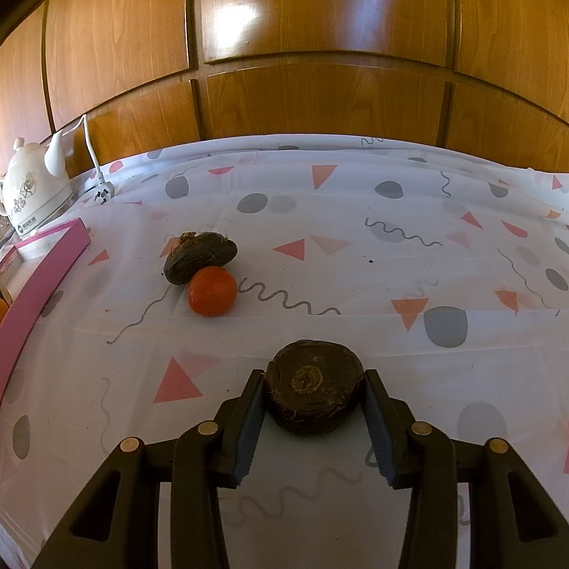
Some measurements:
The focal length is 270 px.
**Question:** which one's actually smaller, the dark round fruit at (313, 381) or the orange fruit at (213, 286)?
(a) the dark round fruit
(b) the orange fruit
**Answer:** b

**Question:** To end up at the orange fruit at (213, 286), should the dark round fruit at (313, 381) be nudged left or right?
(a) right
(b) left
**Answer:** b

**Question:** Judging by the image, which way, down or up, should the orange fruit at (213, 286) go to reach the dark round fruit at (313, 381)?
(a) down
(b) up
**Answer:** a

